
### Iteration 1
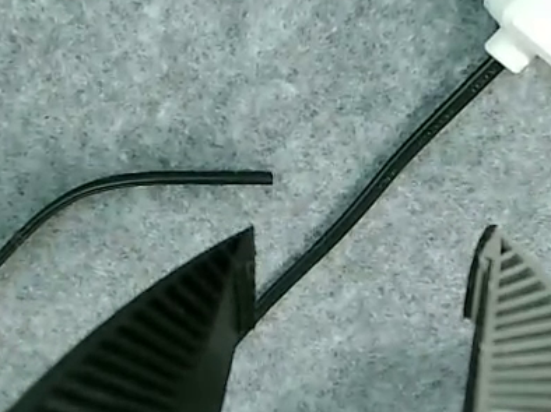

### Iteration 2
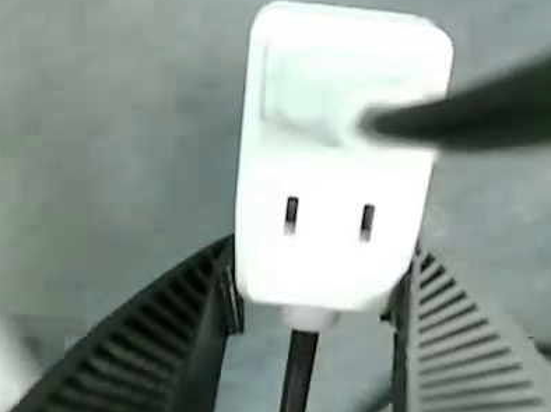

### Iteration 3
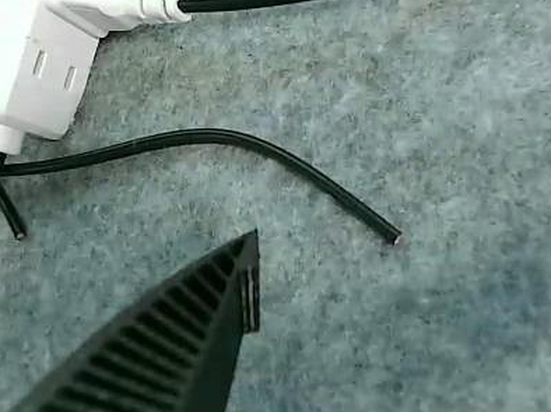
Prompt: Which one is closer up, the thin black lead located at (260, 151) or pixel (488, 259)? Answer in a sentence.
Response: Pixel (488, 259) is closer.

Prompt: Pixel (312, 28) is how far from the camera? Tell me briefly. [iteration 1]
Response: Close to 16.0 cm.

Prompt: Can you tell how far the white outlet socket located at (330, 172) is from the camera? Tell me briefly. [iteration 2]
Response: 10.4 cm.

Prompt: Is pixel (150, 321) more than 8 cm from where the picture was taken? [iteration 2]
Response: Yes

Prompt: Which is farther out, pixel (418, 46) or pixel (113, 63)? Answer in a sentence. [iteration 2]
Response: It's pixel (113, 63).

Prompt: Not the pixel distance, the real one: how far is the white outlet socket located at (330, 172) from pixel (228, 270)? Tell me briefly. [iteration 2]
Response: Straight line: 3.2 cm.

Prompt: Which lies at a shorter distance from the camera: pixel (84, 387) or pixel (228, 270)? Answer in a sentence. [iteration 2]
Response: Pixel (84, 387) is nearer.

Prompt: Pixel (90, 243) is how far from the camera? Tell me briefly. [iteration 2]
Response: 22.7 cm or so.

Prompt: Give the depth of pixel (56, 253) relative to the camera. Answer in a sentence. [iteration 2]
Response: It's 23.5 cm away.

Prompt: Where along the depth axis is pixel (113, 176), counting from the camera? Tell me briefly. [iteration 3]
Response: Estimated at 18.0 cm.

